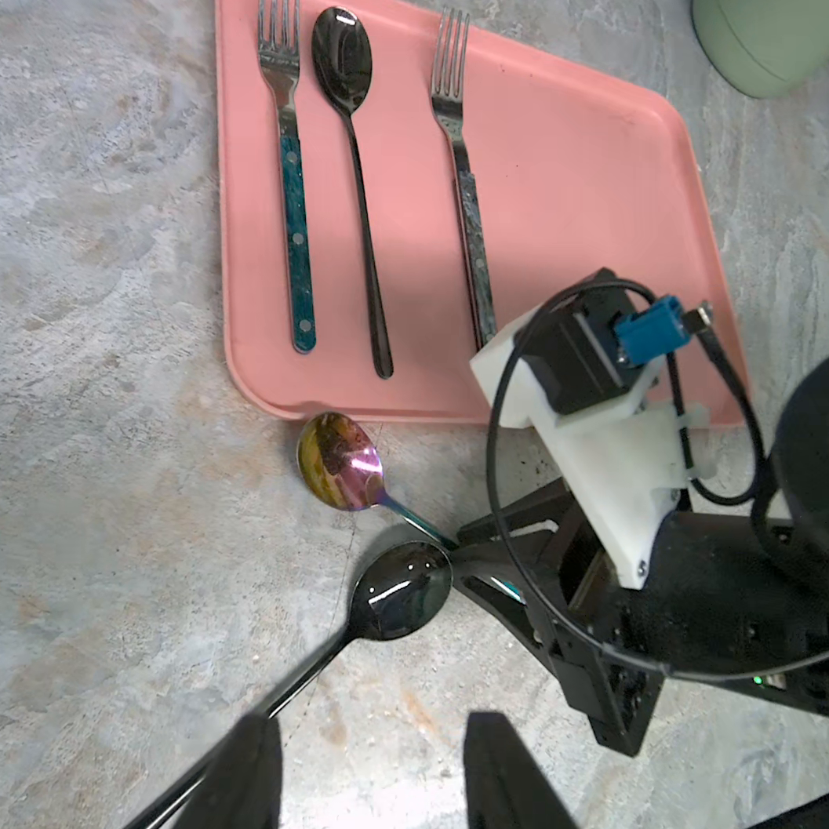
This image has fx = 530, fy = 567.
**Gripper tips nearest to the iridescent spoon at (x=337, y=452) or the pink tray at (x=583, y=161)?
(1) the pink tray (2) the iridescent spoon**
2

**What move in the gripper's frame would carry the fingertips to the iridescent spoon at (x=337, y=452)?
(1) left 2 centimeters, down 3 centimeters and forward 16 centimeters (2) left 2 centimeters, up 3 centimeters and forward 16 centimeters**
1

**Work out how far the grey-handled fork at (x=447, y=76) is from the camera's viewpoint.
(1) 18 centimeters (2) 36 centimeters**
2

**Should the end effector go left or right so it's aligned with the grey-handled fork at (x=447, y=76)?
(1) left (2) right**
2

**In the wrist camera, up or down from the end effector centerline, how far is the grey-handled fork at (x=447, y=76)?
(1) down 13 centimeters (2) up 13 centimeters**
2

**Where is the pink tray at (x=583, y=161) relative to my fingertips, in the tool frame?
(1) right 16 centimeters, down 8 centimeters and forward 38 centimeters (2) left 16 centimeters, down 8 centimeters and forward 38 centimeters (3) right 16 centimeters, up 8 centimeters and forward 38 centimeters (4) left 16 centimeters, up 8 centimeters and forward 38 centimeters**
3

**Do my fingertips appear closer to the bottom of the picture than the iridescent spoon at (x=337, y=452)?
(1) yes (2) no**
1

